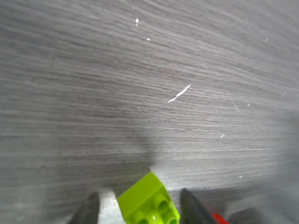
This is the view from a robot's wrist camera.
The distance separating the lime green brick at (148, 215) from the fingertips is 1.0 centimetres.
